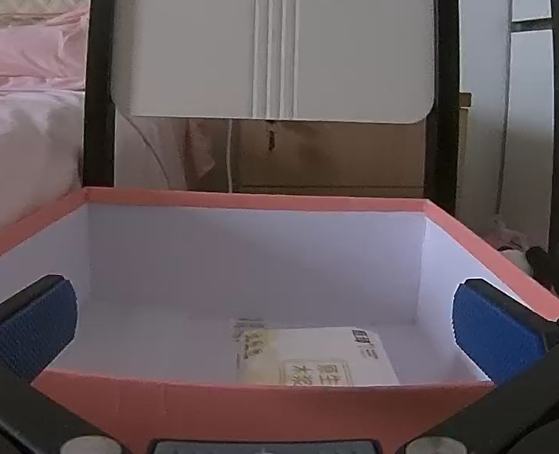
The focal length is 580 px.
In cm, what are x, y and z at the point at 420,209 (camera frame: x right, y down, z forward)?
(11.9, -1.3, 48.7)

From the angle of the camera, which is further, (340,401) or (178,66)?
(178,66)

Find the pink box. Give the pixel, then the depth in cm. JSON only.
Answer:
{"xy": [268, 404], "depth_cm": 17.0}

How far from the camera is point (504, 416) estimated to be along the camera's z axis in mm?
71

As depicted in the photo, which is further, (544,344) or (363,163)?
(363,163)

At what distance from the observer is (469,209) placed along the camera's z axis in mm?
1465

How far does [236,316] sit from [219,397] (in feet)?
1.12

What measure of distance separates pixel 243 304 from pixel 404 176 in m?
0.57

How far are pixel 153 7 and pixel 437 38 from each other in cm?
25.8

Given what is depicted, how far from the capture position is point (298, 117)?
0.51 metres

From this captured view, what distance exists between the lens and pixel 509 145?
1.41m

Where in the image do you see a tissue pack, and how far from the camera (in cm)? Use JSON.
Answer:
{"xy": [315, 357], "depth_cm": 31.7}

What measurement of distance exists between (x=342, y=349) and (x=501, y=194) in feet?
4.12

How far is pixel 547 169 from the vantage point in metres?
1.21

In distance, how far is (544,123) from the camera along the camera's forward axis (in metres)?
1.22

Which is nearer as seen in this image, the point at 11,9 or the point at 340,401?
the point at 340,401

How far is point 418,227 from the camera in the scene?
0.49 metres

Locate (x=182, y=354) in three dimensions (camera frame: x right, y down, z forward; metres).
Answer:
(-0.072, 0.096, 0.430)

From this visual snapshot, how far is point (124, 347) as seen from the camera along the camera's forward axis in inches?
16.91
